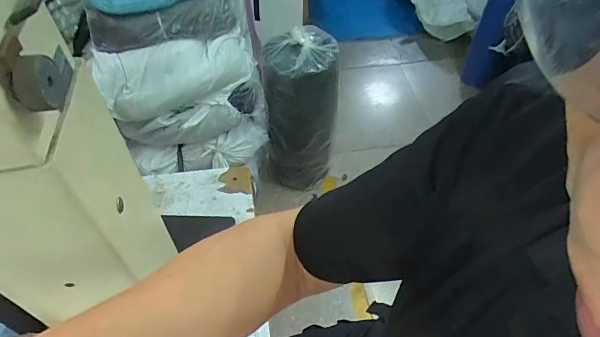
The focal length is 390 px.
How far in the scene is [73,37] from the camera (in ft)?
4.898

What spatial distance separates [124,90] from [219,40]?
0.358m

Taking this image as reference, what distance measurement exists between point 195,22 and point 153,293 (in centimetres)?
92.0

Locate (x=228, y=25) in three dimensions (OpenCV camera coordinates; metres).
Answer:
(-0.193, -0.387, 1.057)

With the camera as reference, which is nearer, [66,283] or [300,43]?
[66,283]

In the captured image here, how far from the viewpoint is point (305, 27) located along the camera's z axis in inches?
43.64

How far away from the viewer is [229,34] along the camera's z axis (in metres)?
1.028

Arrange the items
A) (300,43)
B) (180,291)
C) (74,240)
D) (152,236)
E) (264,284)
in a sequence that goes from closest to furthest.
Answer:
(180,291) → (264,284) → (74,240) → (152,236) → (300,43)

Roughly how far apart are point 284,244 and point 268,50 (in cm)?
89.6

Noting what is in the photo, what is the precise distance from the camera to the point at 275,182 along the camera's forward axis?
1.650m

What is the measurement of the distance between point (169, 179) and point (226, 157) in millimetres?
614

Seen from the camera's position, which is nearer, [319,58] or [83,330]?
[83,330]

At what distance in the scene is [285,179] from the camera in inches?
64.92

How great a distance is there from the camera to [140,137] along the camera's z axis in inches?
52.48

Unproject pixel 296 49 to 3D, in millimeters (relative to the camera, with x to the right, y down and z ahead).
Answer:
(-10, -337, 1103)

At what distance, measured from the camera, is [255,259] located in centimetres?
32.9

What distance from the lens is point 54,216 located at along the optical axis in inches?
13.50

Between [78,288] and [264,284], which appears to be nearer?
[264,284]

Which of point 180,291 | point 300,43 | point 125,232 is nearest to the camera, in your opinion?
point 180,291

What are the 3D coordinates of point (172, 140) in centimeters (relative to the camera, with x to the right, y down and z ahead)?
(-44.5, -9.8, 136.3)

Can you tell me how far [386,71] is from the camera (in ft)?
6.361

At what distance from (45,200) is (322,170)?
1398mm

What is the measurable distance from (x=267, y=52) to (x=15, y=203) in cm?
90.7
